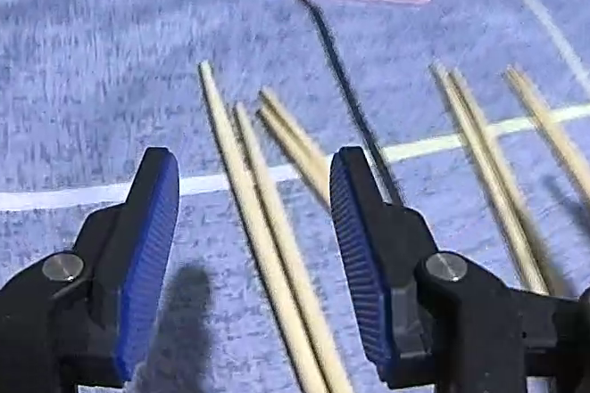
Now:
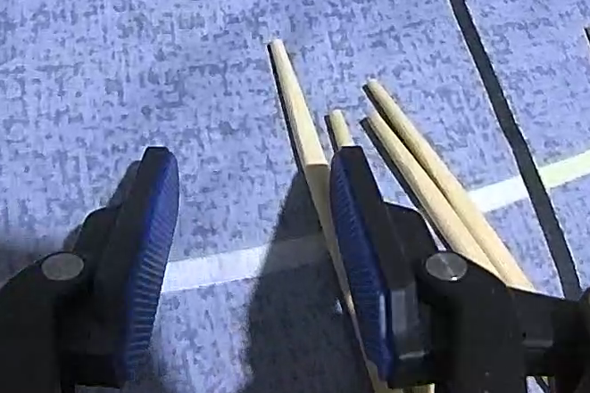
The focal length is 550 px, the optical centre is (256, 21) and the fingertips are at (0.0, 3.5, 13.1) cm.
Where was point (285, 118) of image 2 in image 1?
[207, 108]
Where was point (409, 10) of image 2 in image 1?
[292, 47]
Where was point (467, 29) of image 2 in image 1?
[332, 61]
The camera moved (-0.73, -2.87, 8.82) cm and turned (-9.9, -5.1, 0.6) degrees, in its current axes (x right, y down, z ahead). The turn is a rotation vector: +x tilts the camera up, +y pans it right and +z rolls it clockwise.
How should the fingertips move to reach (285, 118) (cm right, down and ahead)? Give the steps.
Same point in image 1: (207, 108)
Lens distortion: small
Without the rotation = (207, 108) rotated by (9.9, 5.1, -0.6) degrees = (257, 12)
Shift in y = 12 − 118 = -106 px
Pixels from centre = 12 − 21 = -9 px
Depth = (focal length × move down − pixels from centre × move ahead) / shift = (550 × (-2.87) − (-9) × 8.82) / (-106) = (-1578.5 − (-79.38)) / (-106) = -1499.12 / (-106) = 14.1 cm
Right of the camera = (x − centre x) × depth / focal length = (285 − 256) × 14.1 / 550 = 0.7 cm
Down from the camera = (y − centre y) × depth / focal length = (118 − 21) × 14.1 / 550 = 2.5 cm
Offset = (right, down, depth) − fingertips = (0.7, 2.5, 14.1) − (0.0, 3.5, 13.1) = (0.7, -1.0, 1.0) cm
Between the fingers? maybe
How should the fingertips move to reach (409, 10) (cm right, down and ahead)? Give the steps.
Same point in image 1: (292, 47)
Lens distortion: small
Without the rotation = (292, 47) rotated by (9.9, 5.1, -0.6) degrees = (342, -49)
Shift in x = 342 − 409 = -67 px
Pixels from centre = 342 − 256 = 86 px
Depth = (focal length × move right − pixels from centre × move ahead) / shift = (550 × (-0.73) − 86 × 8.82) / (-67) = (-401.5 − 758.52) / (-67) = -1160.02 / (-67) = 17.3 cm
Right of the camera = (x − centre x) × depth / focal length = (409 − 256) × 17.3 / 550 = 4.8 cm
Down from the camera = (y − centre y) × depth / focal length = (10 − 21) × 17.3 / 550 = -0.3 cm
Offset = (right, down, depth) − fingertips = (4.8, -0.3, 17.3) − (0.0, 3.5, 13.1) = (4.8, -3.8, 4.2) cm
Between the fingers? no
